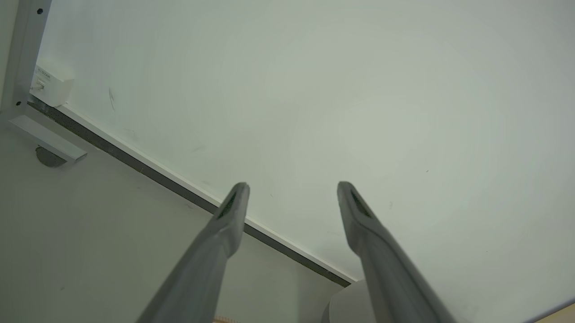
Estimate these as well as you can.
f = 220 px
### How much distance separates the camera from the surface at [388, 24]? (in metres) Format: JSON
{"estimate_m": 0.522}

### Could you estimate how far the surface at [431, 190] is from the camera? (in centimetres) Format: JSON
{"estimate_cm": 75.7}

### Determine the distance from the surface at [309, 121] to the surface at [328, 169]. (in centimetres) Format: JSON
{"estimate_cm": 17.6}

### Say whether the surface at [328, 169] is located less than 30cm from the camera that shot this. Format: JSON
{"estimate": false}

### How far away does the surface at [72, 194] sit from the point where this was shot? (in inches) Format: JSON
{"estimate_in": 21.0}

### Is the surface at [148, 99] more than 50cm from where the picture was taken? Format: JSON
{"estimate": true}

